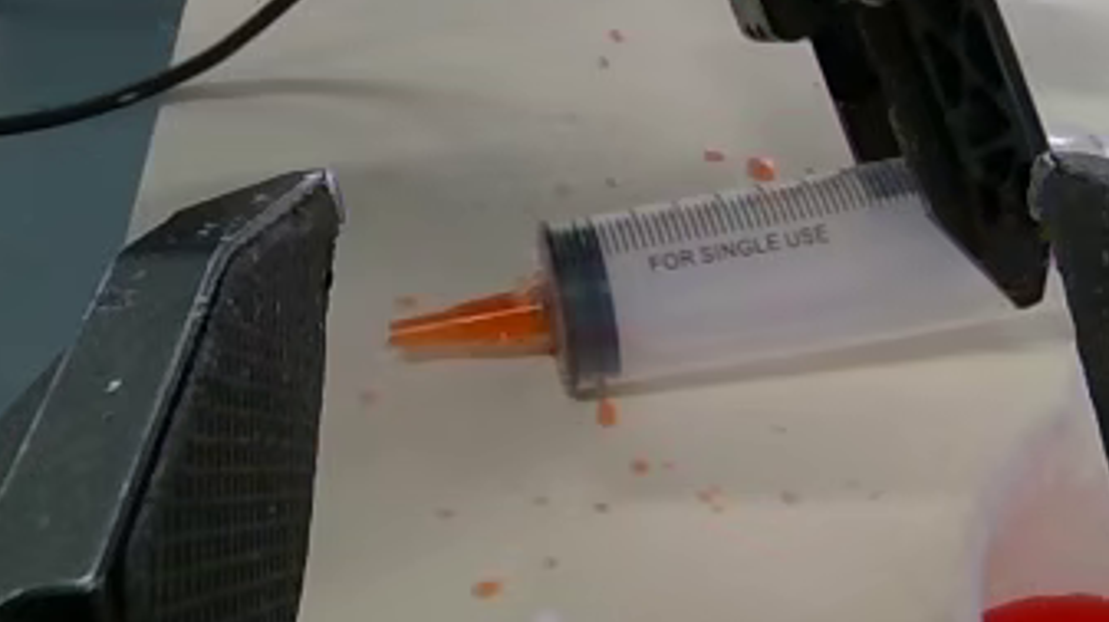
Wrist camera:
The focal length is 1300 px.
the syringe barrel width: 3.6 centimeters.
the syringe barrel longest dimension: 8.3 centimeters.
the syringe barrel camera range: 27.2 centimeters.
